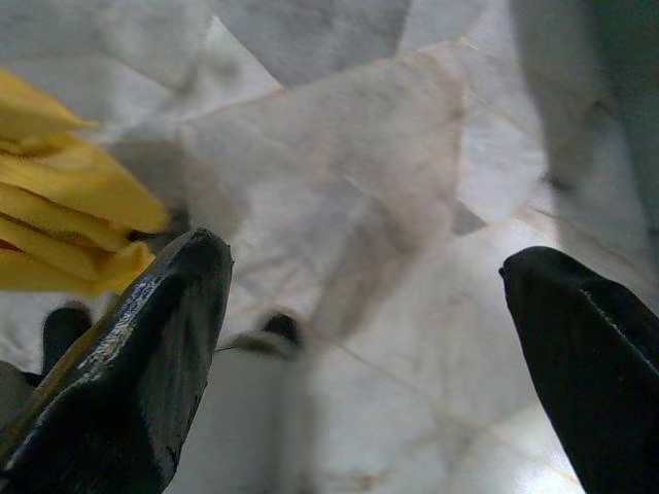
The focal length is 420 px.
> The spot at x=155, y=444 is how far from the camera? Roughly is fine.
Approximately 0.06 meters
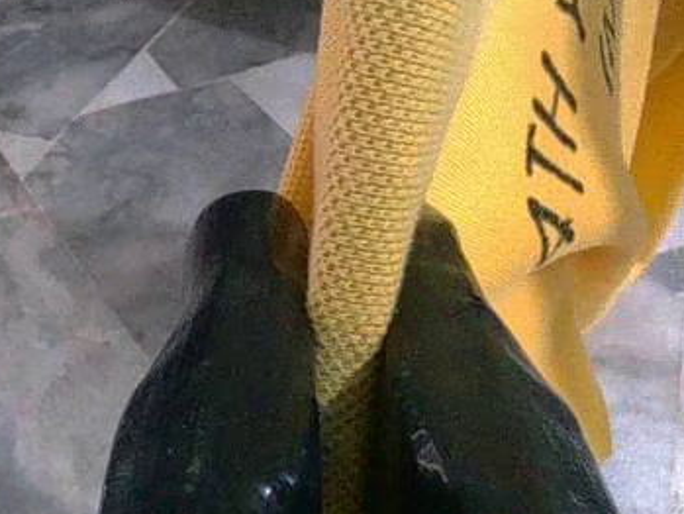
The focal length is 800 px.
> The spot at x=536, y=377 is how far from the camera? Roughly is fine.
Approximately 0.07 meters
